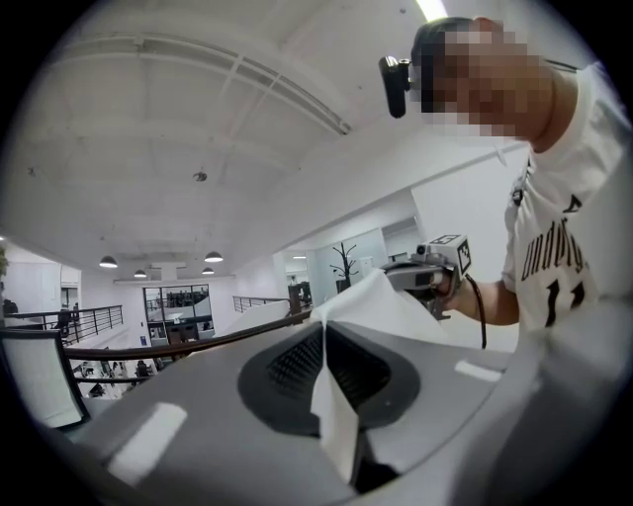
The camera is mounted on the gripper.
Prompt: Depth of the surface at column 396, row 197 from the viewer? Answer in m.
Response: 1.522 metres

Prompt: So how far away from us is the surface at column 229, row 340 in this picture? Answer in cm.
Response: 96.7 centimetres

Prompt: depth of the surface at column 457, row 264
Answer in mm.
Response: 190 millimetres

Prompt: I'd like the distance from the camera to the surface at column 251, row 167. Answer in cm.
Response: 238.5 centimetres

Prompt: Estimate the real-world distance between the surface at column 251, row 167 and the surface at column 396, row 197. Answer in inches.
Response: 97.0 inches

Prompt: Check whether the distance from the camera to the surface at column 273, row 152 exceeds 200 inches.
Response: no

